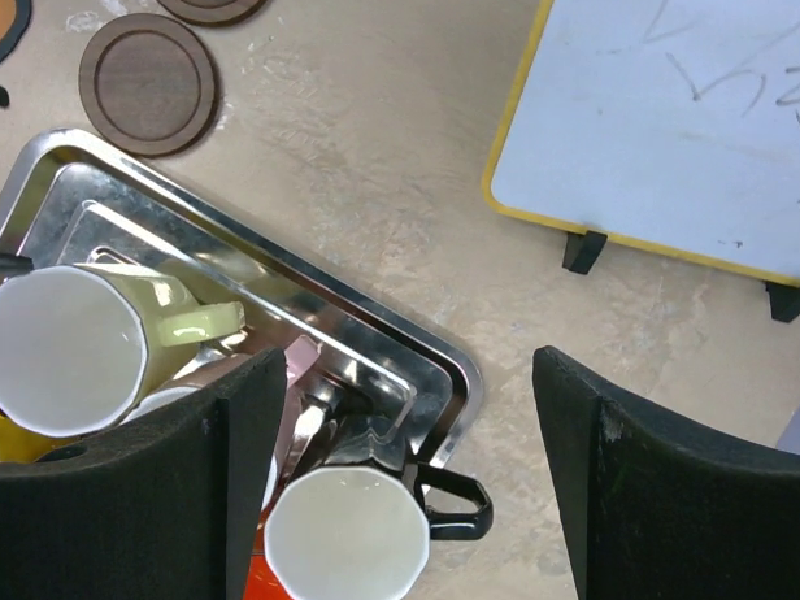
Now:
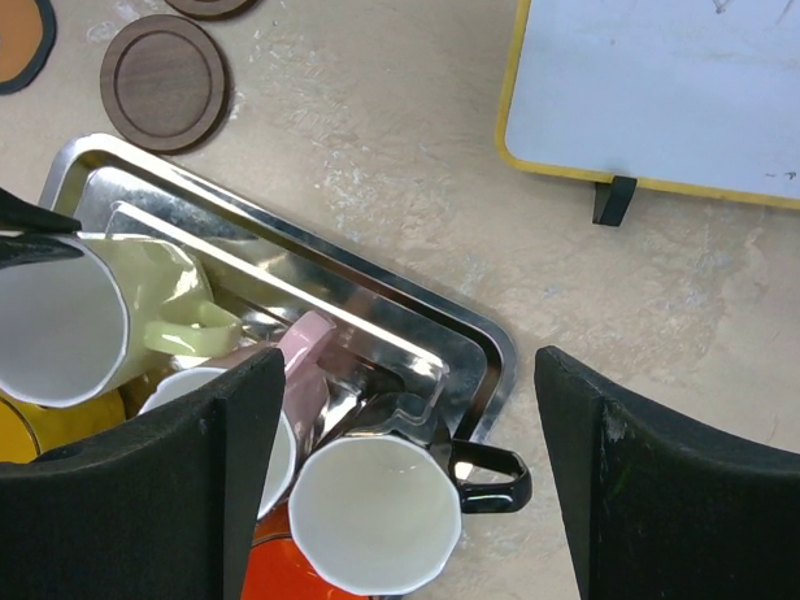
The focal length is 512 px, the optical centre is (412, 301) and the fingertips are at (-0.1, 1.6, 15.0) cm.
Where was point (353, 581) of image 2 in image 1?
out of view
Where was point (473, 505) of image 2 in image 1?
[439, 532]
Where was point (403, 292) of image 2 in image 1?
[378, 318]
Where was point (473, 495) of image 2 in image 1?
[439, 523]
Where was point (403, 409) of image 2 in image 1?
[376, 436]
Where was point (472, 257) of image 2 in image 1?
[446, 289]
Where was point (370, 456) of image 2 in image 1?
[348, 484]
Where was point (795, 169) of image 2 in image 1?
[742, 239]
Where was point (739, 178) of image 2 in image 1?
[695, 242]
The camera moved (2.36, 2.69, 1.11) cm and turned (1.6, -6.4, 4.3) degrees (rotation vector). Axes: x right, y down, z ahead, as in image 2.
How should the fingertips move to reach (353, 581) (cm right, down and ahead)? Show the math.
Same point in image 1: out of view, so can't triangulate
Depth ≈ 25.1 cm
Right of the camera ≈ -2.9 cm
Down from the camera ≈ 13.9 cm
Offset = (right, down, depth) − fingertips = (-2.9, 13.9, 25.1) − (-0.1, 1.6, 15.0) = (-2.8, 12.3, 10.1) cm
Between the fingers? no
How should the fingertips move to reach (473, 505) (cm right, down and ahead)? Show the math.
Same point in image 1: (439, 532)
Lens distortion: small
Without the rotation = (439, 532) rotated by (-1.6, 6.4, -4.3) degrees = (516, 548)
Shift in x = 516 − 473 = 43 px
Pixels from centre = 516 − 412 = 104 px
Depth = (focal length × move right − pixels from centre × move ahead) ÷ shift = (512 × 2.36 − 104 × 1.11) ÷ 43 = (1208.32 − 115.44) ÷ 43 = 1092.88 ÷ 43 = 25.4 cm
Right of the camera = (x − centre x) × depth ÷ focal length = (473 − 412) × 25.4 ÷ 512 = 3.0 cm
Down from the camera = (y − centre y) × depth ÷ focal length = (505 − 301) × 25.4 ÷ 512 = 10.1 cm
Offset = (right, down, depth) − fingertips = (3.0, 10.1, 25.4) − (-0.1, 1.6, 15.0) = (3.1, 8.5, 10.4) cm
Between the fingers? no
